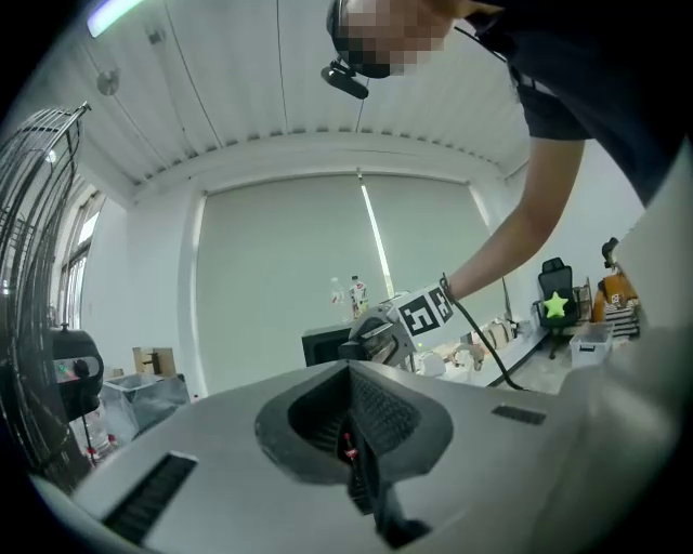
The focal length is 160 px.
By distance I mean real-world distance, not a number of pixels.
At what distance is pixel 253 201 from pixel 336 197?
841 millimetres

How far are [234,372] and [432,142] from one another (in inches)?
131.89

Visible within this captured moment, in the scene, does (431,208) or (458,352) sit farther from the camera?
(431,208)

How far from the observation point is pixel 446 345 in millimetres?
1405

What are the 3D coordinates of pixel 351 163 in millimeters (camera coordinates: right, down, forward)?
(92, -1282, 1587)

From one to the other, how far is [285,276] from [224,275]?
566mm

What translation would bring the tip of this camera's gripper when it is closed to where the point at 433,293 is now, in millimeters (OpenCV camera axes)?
(136, -31, 131)

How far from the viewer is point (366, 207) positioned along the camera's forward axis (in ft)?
5.184

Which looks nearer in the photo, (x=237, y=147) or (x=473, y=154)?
(x=237, y=147)

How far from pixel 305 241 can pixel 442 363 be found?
5.373 feet

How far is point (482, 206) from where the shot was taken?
1.808 metres

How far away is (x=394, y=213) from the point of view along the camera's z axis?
5.269 feet

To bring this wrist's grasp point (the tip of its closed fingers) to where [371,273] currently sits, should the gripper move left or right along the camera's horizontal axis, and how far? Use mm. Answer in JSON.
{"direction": "right", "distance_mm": 247}

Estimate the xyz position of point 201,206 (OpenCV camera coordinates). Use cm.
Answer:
(-152.1, -79.9, 135.7)

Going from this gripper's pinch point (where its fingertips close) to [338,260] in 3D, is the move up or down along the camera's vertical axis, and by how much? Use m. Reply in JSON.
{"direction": "up", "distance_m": 0.225}

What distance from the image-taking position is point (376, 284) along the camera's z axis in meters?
1.418

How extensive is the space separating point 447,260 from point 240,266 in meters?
2.032

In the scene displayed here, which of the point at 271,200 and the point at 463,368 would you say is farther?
the point at 271,200

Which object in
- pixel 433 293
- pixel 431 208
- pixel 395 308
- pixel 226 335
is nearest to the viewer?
pixel 433 293

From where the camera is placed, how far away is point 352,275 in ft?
4.620

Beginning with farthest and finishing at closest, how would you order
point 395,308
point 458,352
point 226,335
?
point 458,352, point 226,335, point 395,308

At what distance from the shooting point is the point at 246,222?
1398 mm

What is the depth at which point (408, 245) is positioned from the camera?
1545 mm

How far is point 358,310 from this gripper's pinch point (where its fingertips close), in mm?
652

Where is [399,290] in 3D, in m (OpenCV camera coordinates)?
(0.504, 0.097, 1.432)

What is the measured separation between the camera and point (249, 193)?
1.470 meters

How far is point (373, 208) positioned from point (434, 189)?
976 millimetres
